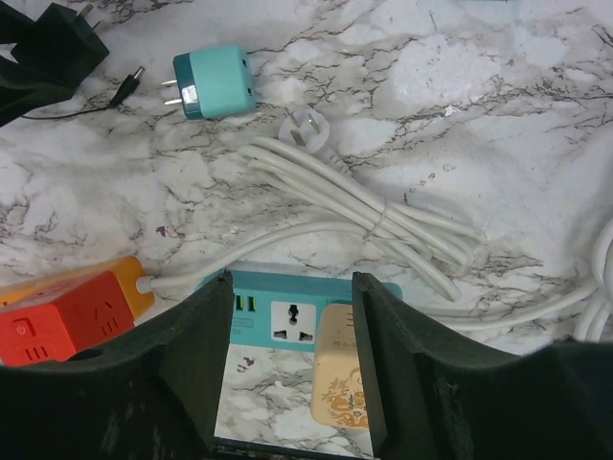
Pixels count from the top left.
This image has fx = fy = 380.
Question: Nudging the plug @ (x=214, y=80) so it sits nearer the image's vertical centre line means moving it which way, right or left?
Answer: Right

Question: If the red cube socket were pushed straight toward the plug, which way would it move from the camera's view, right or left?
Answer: Right

